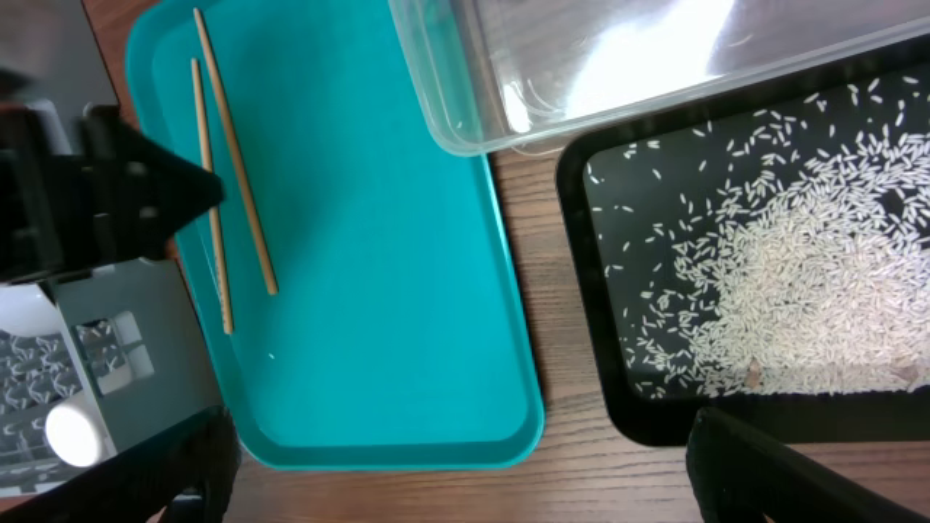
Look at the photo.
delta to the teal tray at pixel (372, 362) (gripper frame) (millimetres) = left: 74 / down: 165 / forward: 243
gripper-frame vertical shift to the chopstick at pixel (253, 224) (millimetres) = down: 68
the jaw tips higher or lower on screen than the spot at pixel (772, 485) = higher
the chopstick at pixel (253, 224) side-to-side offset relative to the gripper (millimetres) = left: 178
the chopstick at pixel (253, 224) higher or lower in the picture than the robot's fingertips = higher
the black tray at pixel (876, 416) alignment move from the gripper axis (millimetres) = right: 226 / down: 112
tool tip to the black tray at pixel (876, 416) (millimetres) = 282
